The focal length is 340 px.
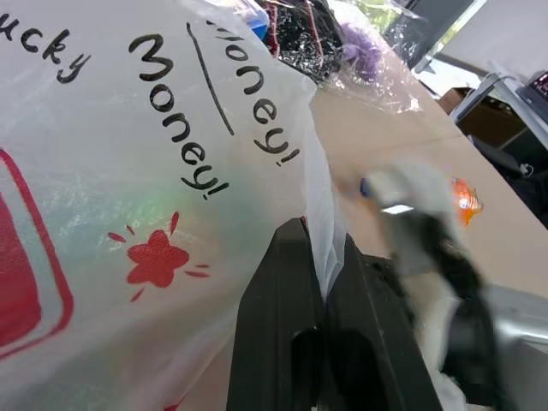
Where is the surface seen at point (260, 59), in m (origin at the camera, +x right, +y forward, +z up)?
(-0.004, 0.104, 0.046)

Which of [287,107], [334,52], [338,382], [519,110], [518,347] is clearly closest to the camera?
[338,382]

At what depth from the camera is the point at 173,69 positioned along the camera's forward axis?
0.100m

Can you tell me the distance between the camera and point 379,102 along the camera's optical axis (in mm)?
502

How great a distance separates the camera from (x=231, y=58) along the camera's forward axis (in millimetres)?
102

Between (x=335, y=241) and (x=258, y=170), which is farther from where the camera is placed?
(x=258, y=170)

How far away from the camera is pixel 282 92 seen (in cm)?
10.3

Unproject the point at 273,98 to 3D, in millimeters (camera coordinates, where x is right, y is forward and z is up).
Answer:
(0, 102, 33)

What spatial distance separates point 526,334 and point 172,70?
0.190 metres

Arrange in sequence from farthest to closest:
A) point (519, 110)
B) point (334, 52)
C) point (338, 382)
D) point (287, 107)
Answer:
point (519, 110), point (334, 52), point (287, 107), point (338, 382)

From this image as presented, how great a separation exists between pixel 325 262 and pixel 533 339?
0.151 metres

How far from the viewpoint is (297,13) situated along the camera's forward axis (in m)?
0.411

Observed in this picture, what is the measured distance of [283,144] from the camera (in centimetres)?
10.1

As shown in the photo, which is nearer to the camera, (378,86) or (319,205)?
(319,205)

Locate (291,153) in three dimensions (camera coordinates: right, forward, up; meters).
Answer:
(0.005, 0.100, 0.016)

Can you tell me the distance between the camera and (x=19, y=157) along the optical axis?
0.111m

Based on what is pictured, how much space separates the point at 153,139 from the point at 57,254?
56mm

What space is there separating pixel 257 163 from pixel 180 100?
0.030 m

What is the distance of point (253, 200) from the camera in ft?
0.361

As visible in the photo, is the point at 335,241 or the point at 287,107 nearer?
the point at 335,241

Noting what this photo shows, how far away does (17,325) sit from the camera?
0.413 ft

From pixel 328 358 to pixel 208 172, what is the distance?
0.068 meters
